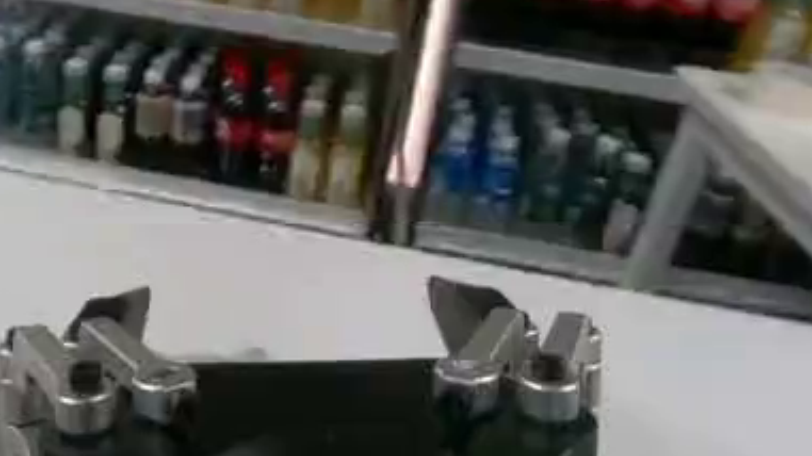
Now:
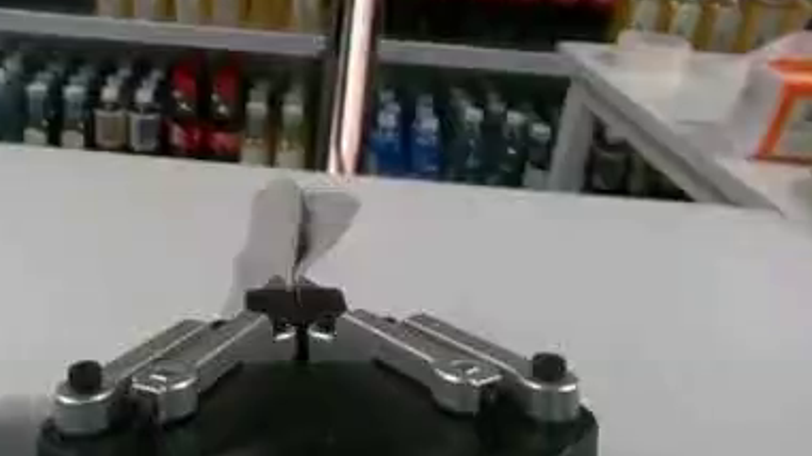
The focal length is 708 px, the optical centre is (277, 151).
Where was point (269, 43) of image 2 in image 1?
[333, 36]
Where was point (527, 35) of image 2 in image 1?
[635, 51]
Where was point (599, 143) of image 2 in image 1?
[709, 185]
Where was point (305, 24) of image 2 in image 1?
[376, 17]
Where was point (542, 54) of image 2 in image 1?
[652, 75]
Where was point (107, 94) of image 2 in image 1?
[151, 78]
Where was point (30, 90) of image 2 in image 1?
[69, 66]
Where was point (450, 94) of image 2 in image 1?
[536, 110]
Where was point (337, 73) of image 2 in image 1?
[407, 75]
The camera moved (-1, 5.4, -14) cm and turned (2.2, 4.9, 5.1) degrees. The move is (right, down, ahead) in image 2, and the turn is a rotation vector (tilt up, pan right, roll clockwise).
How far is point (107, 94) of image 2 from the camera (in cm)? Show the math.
Same point in image 1: (151, 78)
Lens distortion: small
Corrected for the turn = (151, 78) rotated by (-2.2, -4.9, -5.1) degrees = (83, 119)
Parallax in y = 119 - 94 = 25 px
Pixels from centre = 119 - 151 = -32 px
Depth = (focal length · move down - pixels from centre · move ahead) / parallax = (708 · 5.4 - (-32) · (-14)) / 25 = (3823.2 - 448) / 25 = 3375.2 / 25 = 135.0 cm
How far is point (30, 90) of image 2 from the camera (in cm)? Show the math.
Same point in image 1: (69, 66)
Lens distortion: small
Corrected for the turn = (69, 66) rotated by (-2.2, -4.9, -5.1) degrees = (-4, 113)
Parallax in x = -4 - 30 = -34 px
Pixels from centre = -4 - 277 = -281 px
Depth = (focal length · move right - pixels from centre · move ahead) / parallax = (708 · (-1) - (-281) · (-14)) / (-34) = (-708 - 3934) / (-34) = -4642 / (-34) = 136.5 cm
